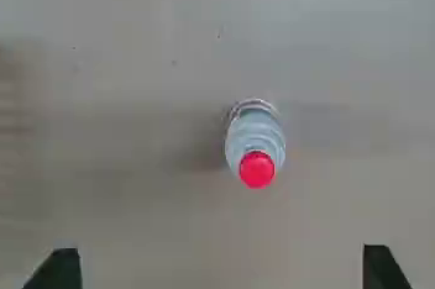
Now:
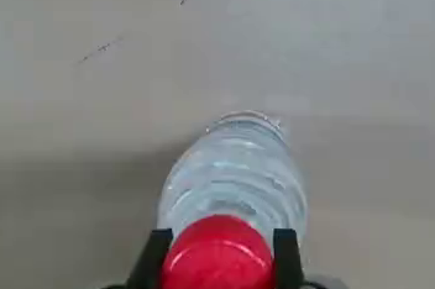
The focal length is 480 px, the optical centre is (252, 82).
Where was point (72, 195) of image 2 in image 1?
[159, 144]
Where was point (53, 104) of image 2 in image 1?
[148, 94]
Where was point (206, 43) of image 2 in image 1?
[234, 60]
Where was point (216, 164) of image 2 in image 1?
[249, 131]
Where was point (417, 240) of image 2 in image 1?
[350, 168]
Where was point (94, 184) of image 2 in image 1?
[171, 138]
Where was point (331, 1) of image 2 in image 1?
[304, 37]
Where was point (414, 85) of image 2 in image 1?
[350, 84]
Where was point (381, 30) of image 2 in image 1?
[332, 53]
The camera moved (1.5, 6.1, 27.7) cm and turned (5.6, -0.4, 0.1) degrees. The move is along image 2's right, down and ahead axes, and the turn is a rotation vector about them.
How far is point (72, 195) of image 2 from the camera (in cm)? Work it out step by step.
Same point in image 1: (159, 144)
Lens distortion: small
Corrected for the turn = (159, 144) rotated by (-5.6, 0.4, -0.1) degrees = (161, 193)
Disparity in x = 161 − 72 = 89 px
Pixels from centre = 161 − 252 = -91 px
Depth = (focal length × move right − pixels from centre × move ahead) ÷ disparity = (480 × 1.5 − (-91) × 27.7) ÷ 89 = (720 − (-2520.7)) ÷ 89 = 3240.7 ÷ 89 = 36.4 cm
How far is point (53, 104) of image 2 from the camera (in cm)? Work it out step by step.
Same point in image 1: (148, 94)
Lens distortion: small
Corrected for the turn = (148, 94) rotated by (-5.6, 0.4, -0.1) degrees = (151, 141)
Disparity in x = 151 − 53 = 98 px
Pixels from centre = 151 − 252 = -101 px
Depth = (focal length × move right − pixels from centre × move ahead) ÷ disparity = (480 × 1.5 − (-101) × 27.7) ÷ 98 = (720 − (-2797.7)) ÷ 98 = 3517.7 ÷ 98 = 35.9 cm
